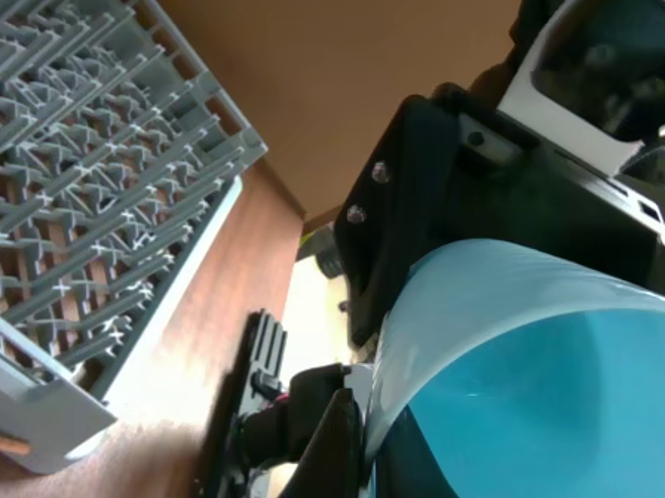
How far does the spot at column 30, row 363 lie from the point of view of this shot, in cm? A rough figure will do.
That's 33cm.
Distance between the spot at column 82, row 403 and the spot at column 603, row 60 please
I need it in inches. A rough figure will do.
I get 14in.
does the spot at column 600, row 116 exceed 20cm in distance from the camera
no
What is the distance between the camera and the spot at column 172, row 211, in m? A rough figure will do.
The depth is 0.63m.
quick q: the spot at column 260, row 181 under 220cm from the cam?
yes
